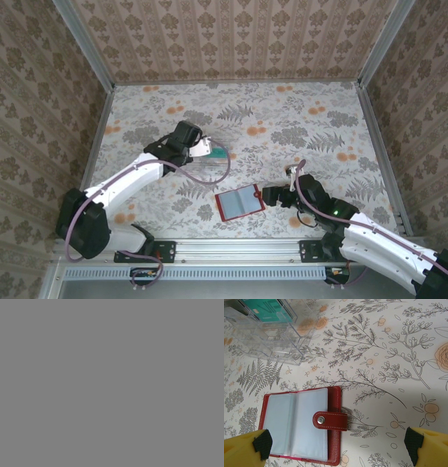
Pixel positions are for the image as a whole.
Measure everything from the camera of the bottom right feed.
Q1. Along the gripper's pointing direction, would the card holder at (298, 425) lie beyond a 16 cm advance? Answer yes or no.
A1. no

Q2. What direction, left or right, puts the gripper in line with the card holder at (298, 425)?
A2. For the card holder at (298, 425), it's left.

